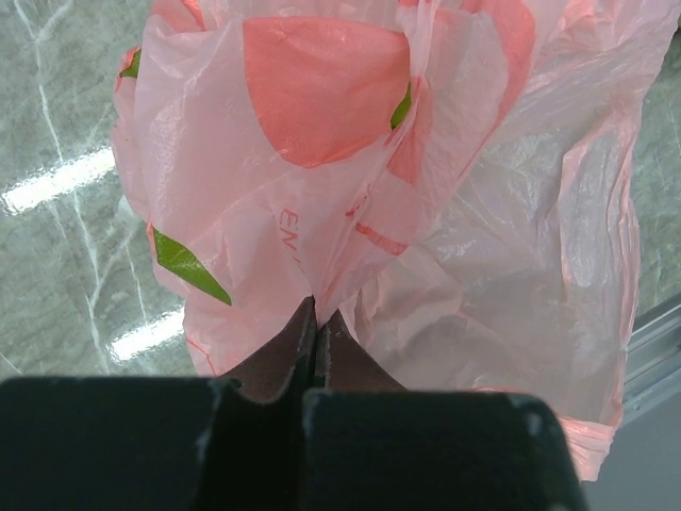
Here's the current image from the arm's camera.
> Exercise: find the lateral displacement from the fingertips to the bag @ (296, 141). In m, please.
Left by 0.011 meters
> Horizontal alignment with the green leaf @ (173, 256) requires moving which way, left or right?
Left
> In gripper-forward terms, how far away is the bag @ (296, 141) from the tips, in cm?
Approx. 5.4 centimeters
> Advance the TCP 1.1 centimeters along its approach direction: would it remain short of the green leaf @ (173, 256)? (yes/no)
Yes
